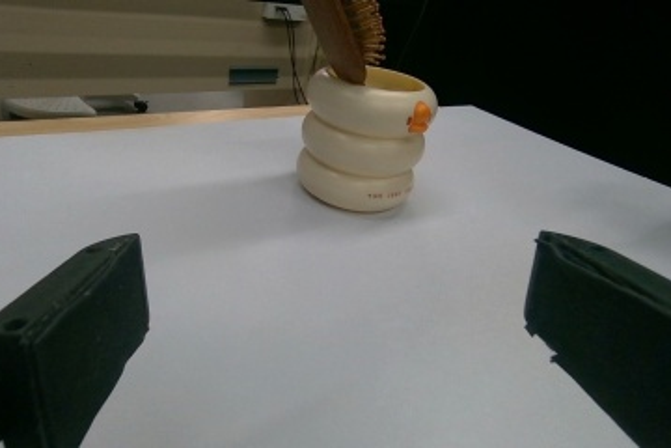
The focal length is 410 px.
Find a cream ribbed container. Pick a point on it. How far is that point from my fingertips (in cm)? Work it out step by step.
Where the fingertips would meet: pixel (327, 250), depth ≈ 11.4 cm
Cream ribbed container: pixel (368, 120), depth ≈ 28.7 cm
Ahead = object depth - fingertip depth = 28.7 - 11.4 = 17.3 cm
Right of the fingertips ≈ 4.3 cm
Down from the fingertips ≈ -8.1 cm
Total distance = √(ahead² + right² + down²) = √(17.3² + 4.3² + (-8.1)²) = 19.6 cm
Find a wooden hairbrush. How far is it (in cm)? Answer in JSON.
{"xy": [345, 21], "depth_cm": 25.4}
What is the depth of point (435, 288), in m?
0.27
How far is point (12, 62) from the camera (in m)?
1.18
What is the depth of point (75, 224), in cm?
27.2
